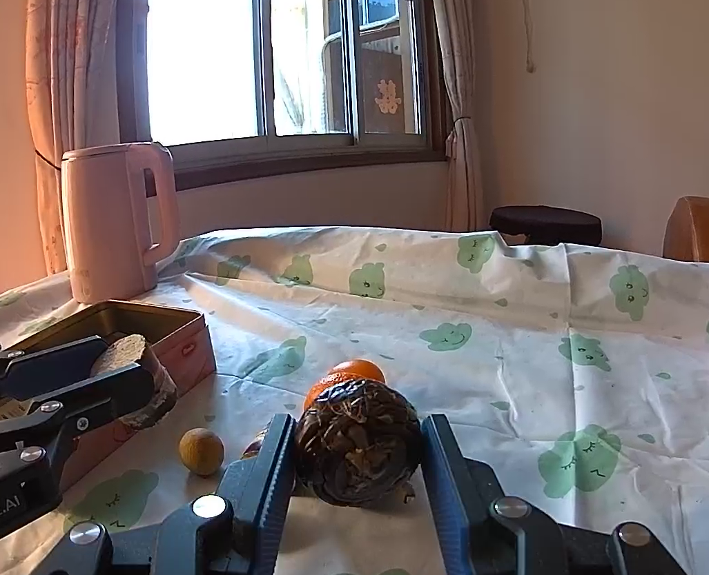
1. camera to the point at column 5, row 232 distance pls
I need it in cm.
87.9
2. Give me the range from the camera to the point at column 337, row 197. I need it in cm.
183.4
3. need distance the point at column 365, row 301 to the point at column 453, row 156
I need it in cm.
211.7
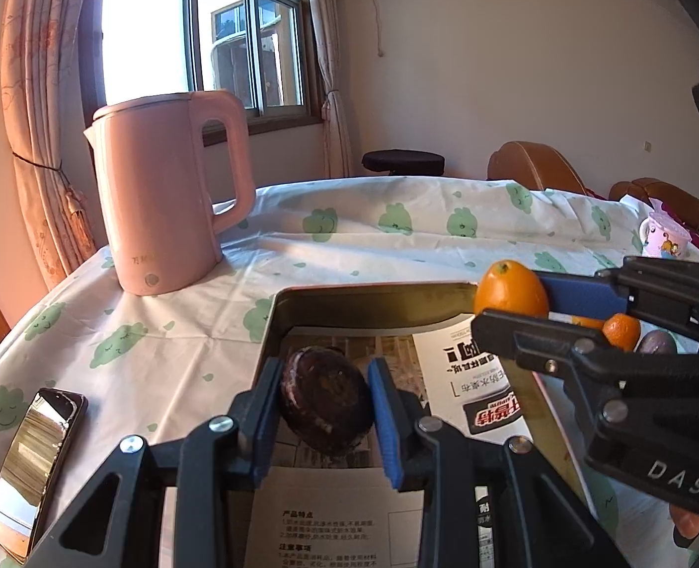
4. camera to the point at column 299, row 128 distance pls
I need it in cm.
184.9
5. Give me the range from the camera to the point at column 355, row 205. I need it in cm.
39.2
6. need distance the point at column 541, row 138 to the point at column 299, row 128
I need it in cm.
190.4
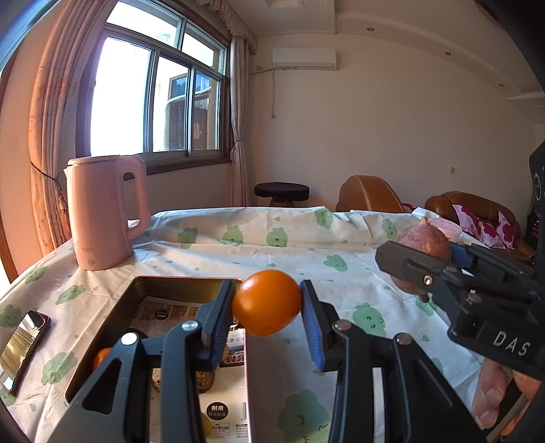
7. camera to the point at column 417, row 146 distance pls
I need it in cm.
192.1
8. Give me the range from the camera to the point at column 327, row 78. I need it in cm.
195.0
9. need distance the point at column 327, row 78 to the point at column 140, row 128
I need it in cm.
216.8
